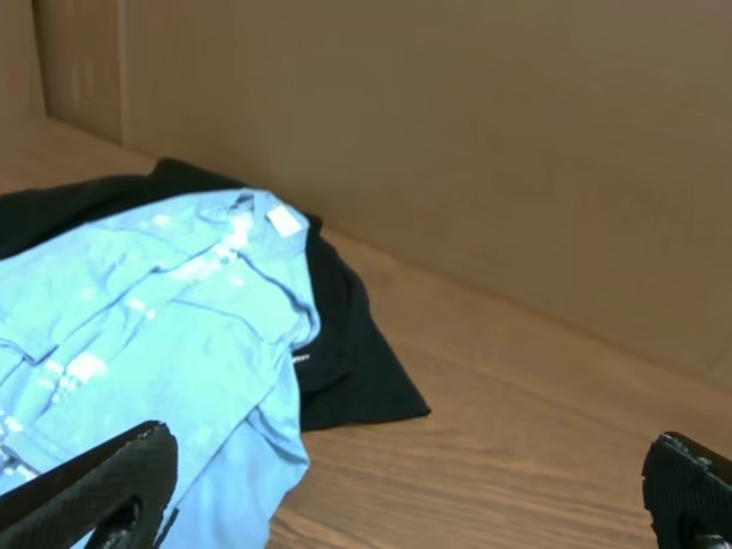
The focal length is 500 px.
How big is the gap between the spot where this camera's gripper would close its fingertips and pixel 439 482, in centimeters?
30.2

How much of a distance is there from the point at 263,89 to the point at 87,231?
0.24 meters

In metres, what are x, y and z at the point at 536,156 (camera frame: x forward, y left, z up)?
(0.528, -0.187, 0.130)

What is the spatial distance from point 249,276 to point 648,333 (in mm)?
490

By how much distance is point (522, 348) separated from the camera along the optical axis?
1.801ft

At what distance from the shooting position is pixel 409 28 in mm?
499

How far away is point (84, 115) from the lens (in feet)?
2.18

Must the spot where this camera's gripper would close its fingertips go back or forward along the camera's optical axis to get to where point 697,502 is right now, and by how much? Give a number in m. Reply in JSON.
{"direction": "back", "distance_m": 0.021}

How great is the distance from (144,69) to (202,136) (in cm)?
9.6

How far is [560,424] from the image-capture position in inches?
18.08

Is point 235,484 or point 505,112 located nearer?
point 235,484

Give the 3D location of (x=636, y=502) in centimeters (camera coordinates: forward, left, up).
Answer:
(40.2, -23.3, -19.6)

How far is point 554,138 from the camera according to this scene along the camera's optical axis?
1.680 ft

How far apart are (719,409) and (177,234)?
64.7 centimetres

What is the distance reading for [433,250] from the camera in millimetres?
623

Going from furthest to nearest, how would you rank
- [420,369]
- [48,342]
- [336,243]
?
1. [336,243]
2. [420,369]
3. [48,342]

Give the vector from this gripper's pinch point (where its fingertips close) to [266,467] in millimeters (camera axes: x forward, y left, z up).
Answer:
(236, 73, -92)

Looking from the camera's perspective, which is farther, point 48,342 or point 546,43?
point 546,43

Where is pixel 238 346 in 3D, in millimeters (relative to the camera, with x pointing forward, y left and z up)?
(370, 91, -53)

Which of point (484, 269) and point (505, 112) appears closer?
point (505, 112)

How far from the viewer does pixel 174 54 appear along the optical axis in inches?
23.06

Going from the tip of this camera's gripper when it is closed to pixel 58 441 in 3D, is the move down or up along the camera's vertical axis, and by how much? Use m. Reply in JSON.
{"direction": "down", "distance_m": 0.060}

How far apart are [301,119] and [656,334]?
20.18 inches

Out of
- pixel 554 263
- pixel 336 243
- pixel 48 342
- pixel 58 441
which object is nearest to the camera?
pixel 58 441

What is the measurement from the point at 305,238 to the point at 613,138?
35.0 centimetres

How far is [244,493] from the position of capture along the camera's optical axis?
0.30 m

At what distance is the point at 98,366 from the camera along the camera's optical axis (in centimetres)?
34.4
